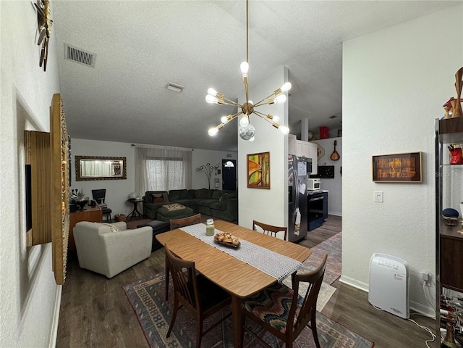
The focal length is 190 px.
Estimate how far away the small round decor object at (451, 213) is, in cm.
155.7
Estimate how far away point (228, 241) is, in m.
1.854
